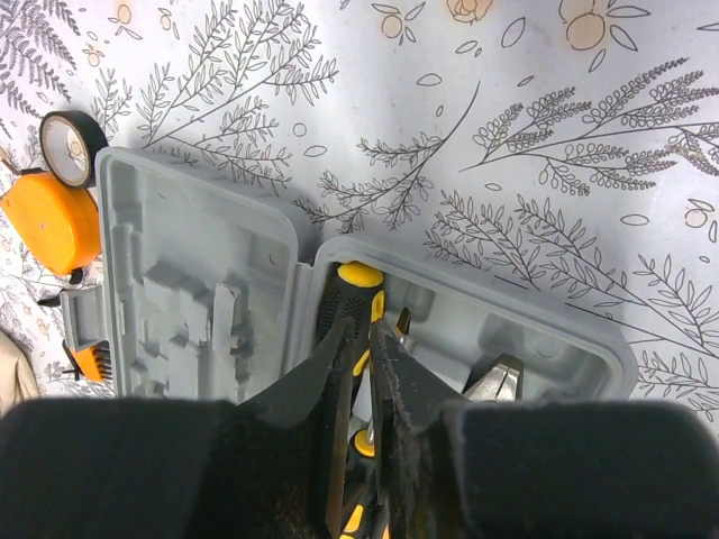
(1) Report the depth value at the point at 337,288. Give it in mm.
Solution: Approx. 172 millimetres
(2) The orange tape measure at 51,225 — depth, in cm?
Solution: Approx. 25.3 centimetres
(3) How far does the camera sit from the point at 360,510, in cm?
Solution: Approx. 20.1 centimetres
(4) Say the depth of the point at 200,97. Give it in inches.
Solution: Approx. 7.9 inches
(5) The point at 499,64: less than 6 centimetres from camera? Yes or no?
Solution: No
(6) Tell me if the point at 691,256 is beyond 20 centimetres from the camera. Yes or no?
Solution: No
